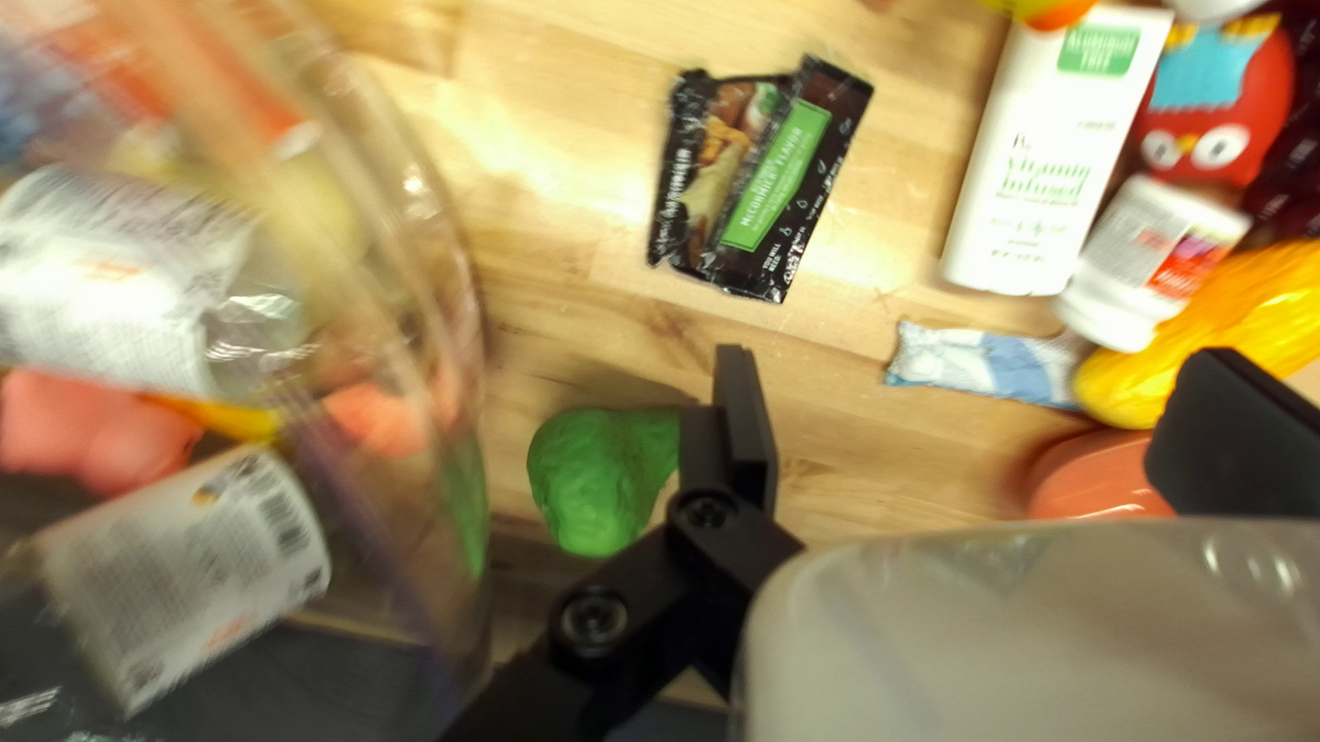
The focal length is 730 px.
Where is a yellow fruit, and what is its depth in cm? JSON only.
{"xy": [1258, 323], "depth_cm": 30.6}
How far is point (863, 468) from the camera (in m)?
0.410
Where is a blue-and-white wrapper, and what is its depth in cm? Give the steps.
Location: (984, 364)
Endpoints: (899, 347), (1071, 371)
Size in the image = √((1071 − 899)² + (371 − 347)²) = 174 px
Real size ≈ 8.6 cm
Distance = focal length × real size ÷ size in the image = 730 × 8.6 ÷ 174 = 36.1 cm
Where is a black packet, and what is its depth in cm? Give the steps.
Location: (764, 178)
Endpoints: (669, 133), (825, 199)
Size in the image = √((825 − 669)² + (199 − 133)²) = 169 px
Real size ≈ 7.7 cm
Distance = focal length × real size ÷ size in the image = 730 × 7.7 ÷ 169 = 33.3 cm
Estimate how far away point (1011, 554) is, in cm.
7.6
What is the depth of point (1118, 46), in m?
0.271
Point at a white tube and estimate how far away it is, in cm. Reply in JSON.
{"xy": [1053, 151], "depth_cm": 29.1}
